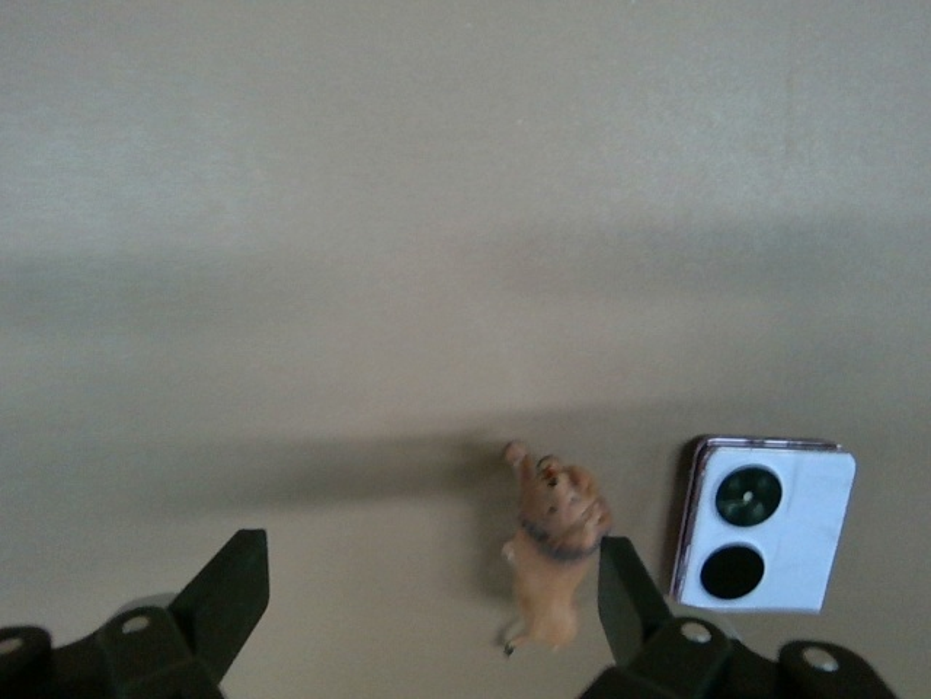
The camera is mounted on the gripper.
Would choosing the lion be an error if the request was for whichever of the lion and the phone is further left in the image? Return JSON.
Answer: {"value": "no"}
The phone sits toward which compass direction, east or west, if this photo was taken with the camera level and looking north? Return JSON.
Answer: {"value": "east"}
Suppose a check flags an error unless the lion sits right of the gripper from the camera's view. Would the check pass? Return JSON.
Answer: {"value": "yes"}
